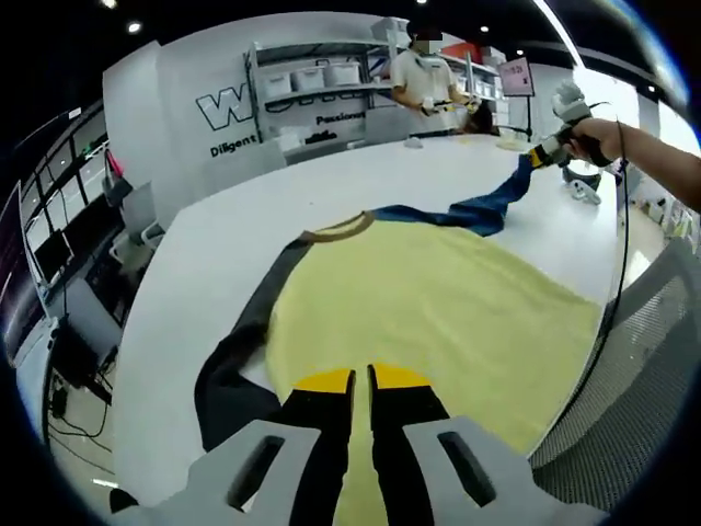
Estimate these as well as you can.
Operator: I want to know how far the dark sleeve at x=245, y=329 is from the camera.
Robot: 208 mm
Operator: how far is it the spot at pixel x=505, y=258 to the dark sleeve at x=245, y=329
Robot: 334 mm
Operator: The brown collar at x=340, y=228 from the white table at x=218, y=263, distance?
Robot: 240 mm
Operator: I'm wondering how far the yellow shirt at x=437, y=295 is from the spot at pixel x=493, y=422.
Robot: 154 mm
Operator: distance from camera to the brown collar at x=340, y=228?
Robot: 406 mm
Operator: Which would the camera see as farther away: the spot at pixel x=505, y=258 or the white table at x=218, y=263?
Robot: the white table at x=218, y=263
Operator: What's the range from the camera to the spot at pixel x=413, y=362?
Robot: 192 mm
Operator: Is the spot at pixel x=481, y=242 nearer the camera than the yellow shirt at x=437, y=295 is? Return a boolean.
Robot: false
